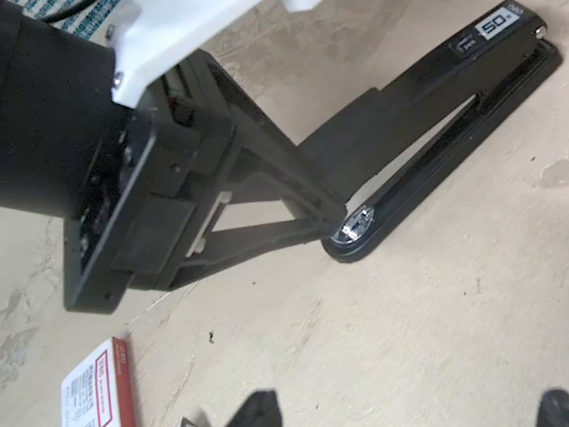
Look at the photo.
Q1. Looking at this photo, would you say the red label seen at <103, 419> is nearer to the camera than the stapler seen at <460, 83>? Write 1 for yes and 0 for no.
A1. 0

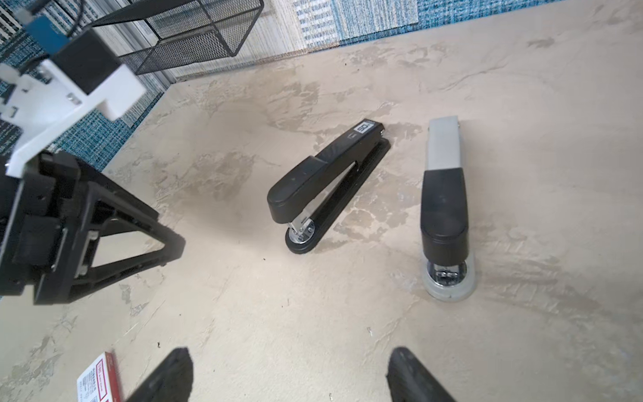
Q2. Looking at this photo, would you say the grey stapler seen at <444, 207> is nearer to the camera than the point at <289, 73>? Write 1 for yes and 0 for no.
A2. 1

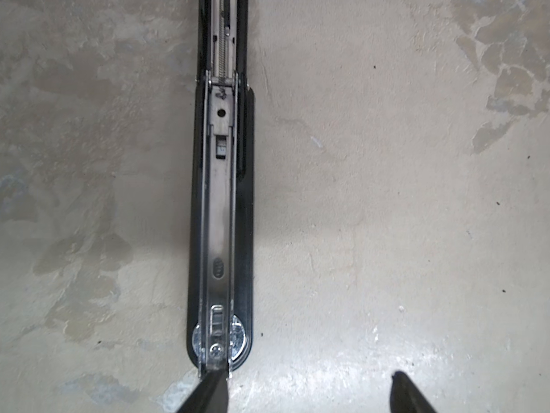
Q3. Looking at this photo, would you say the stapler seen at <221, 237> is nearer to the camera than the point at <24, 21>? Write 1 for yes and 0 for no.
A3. 1

